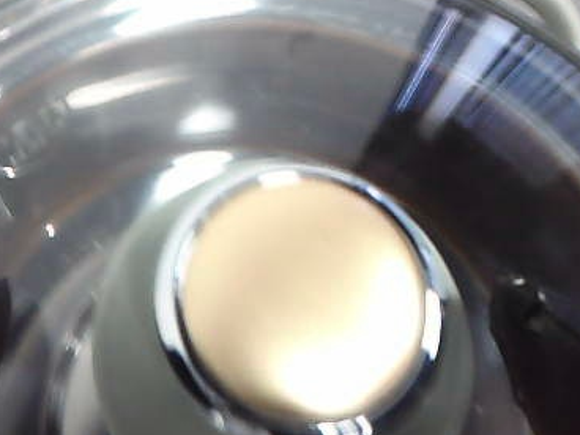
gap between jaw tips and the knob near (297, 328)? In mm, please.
Something like 21 mm.

